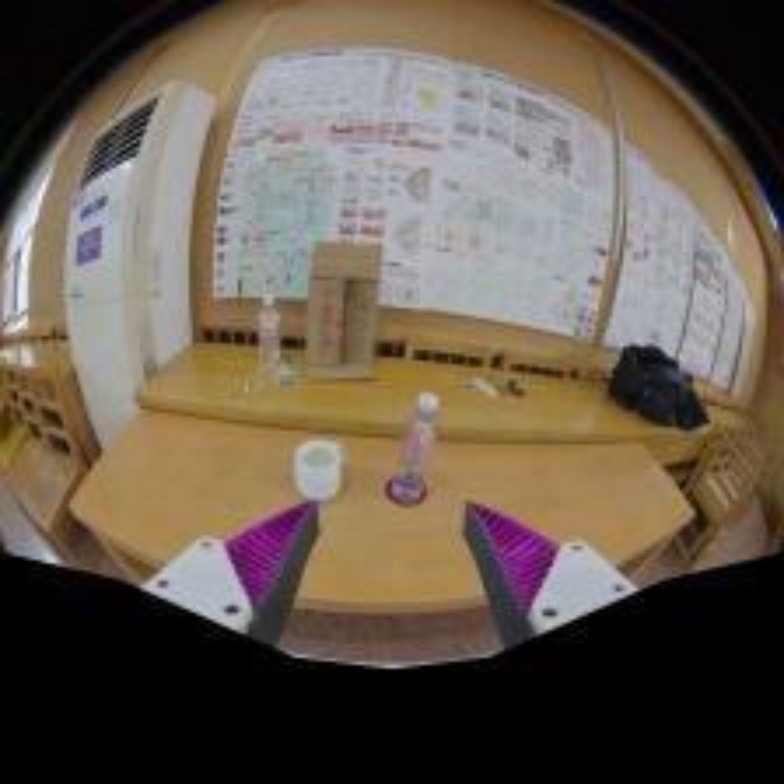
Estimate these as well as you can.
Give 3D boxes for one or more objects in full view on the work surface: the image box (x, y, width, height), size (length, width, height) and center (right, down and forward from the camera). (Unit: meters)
- white mug: [294, 441, 52, 59], [0.094, 0.081, 0.100], [-0.139, 0.159, 0.574] m

